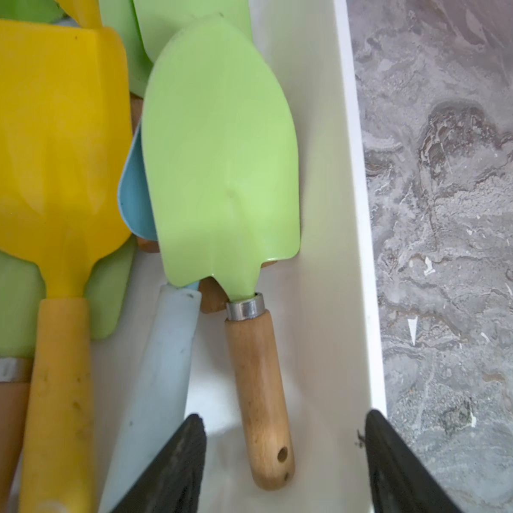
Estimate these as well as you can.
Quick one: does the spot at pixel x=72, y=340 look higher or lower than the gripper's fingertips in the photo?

higher

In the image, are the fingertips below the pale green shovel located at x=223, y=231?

yes

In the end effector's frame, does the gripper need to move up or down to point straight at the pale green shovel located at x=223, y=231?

up

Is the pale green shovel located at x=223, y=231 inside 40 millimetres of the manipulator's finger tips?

no

